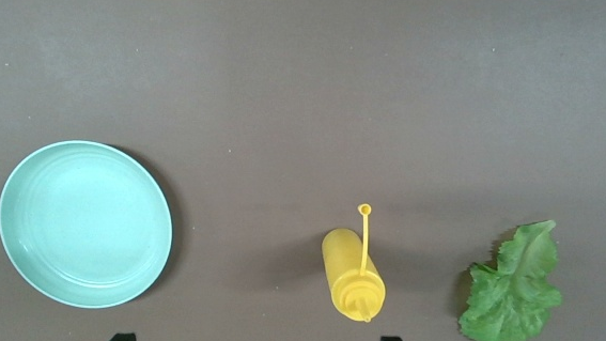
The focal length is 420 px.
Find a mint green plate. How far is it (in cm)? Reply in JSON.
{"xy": [86, 222], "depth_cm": 49.1}
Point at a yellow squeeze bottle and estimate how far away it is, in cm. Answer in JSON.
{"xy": [356, 284], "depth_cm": 35.4}
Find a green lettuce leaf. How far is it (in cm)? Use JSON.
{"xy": [511, 300], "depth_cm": 50.6}
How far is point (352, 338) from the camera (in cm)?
52.5
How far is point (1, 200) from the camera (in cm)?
46.3
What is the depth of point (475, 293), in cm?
49.8
